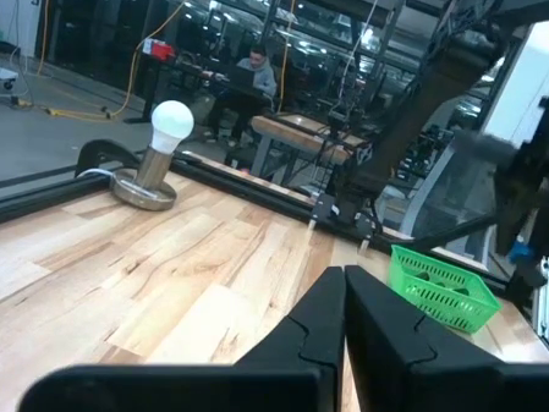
Seen from the camera, point (246, 246) lies at a depth of 592 mm.
Point (355, 21) is at a depth of 3264 mm.
Relative to the camera, point (259, 100) sits at a depth of 3391 mm.
The distance separating point (259, 100) and point (217, 194) is roughly 2770 mm.
Point (355, 21) and point (267, 217) sit about 3057 mm from each other.
Of the two, point (424, 110) and point (267, 217), the farther is point (267, 217).
In this image, the depth of point (217, 194) is roughly 762 mm.
